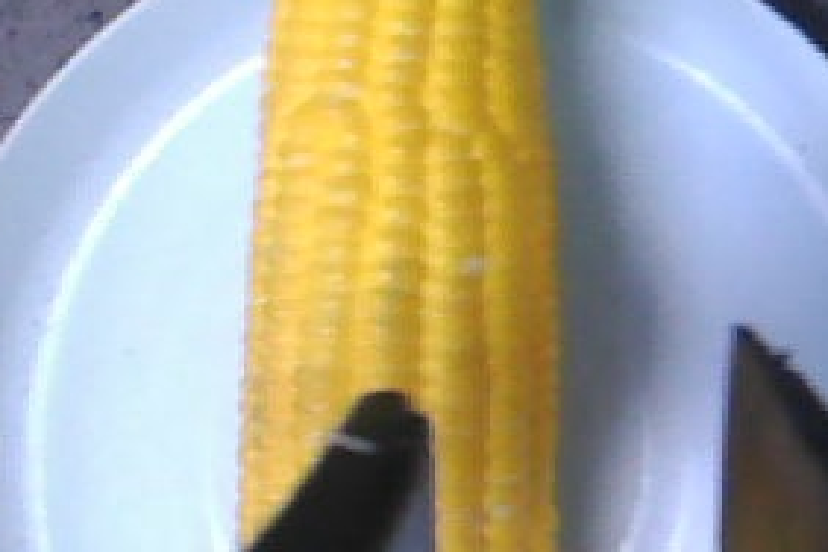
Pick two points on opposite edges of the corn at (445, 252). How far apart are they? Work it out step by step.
True span: about 4.3 cm
Endpoints: (253, 252), (553, 252)
Span in pixels = 553 - 253 = 300 px
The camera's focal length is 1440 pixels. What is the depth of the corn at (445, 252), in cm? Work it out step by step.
Depth = focal length * true span / span in pixels = 1440 * 4.3 / 300 = 20.6 cm
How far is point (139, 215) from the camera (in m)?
0.263
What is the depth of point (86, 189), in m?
0.261
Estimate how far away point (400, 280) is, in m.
0.200
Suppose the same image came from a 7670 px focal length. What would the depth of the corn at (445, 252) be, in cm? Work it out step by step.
Depth = focal length * true span / span in pixels = 7670 * 4.3 / 300 = 109.9 cm
